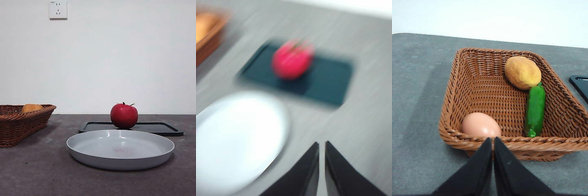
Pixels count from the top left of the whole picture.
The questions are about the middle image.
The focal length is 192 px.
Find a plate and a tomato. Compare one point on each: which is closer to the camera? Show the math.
Plate: pixel (228, 141), depth ≈ 36.4 cm
Tomato: pixel (292, 61), depth ≈ 41.8 cm
Compare the depths: 36.4 < 41.8
Closer to the camera: plate
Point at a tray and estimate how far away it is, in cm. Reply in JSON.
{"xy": [326, 81], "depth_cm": 47.1}
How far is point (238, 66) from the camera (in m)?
0.498
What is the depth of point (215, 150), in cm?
35.1
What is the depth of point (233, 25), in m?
0.613
